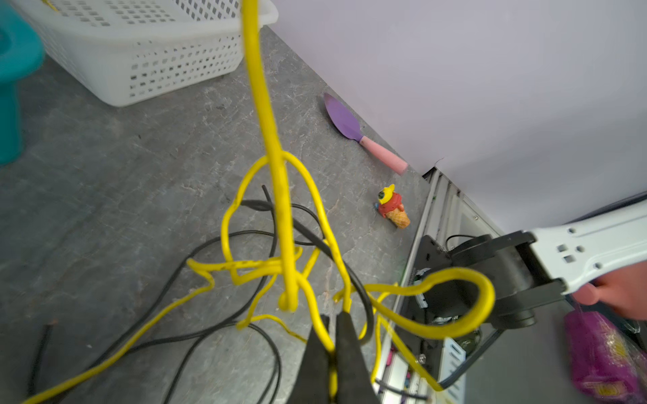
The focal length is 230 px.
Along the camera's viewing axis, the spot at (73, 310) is 0.173 m out.
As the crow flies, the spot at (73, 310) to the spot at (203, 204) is 0.121 m.
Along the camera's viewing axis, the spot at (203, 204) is 0.253 m out.
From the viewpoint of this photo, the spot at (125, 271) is 0.197 m away.
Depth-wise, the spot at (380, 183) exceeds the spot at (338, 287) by 0.139 m.
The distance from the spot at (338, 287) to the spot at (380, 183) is 0.210 m.
